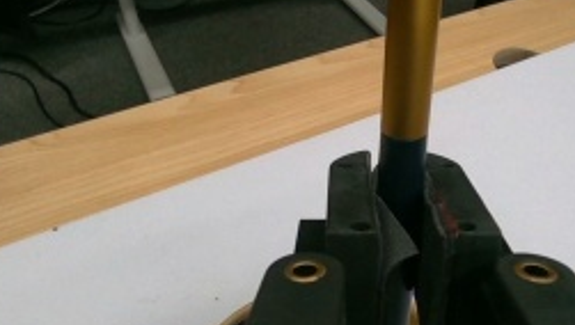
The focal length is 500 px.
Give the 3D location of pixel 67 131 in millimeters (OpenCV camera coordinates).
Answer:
(-141, -20, 339)

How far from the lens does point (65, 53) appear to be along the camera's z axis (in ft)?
5.233

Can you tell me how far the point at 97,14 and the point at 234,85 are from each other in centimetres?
156.9

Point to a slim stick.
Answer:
(413, 21)

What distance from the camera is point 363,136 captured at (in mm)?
302

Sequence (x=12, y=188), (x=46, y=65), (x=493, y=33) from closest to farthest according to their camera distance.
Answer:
(x=12, y=188) < (x=493, y=33) < (x=46, y=65)

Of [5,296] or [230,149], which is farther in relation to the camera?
[230,149]

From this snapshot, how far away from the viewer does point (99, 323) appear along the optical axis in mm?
224

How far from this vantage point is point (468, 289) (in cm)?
7.5

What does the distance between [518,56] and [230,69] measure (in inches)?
46.62

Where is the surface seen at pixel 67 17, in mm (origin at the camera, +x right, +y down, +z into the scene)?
(-723, -483, 1746)

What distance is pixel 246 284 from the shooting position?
0.234 metres

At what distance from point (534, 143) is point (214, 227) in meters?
0.200

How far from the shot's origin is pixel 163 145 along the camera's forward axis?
1.076ft

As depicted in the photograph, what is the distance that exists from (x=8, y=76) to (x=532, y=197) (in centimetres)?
158.5

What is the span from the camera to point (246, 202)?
0.880ft

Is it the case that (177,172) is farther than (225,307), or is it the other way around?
(177,172)

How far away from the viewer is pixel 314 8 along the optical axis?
1756 mm
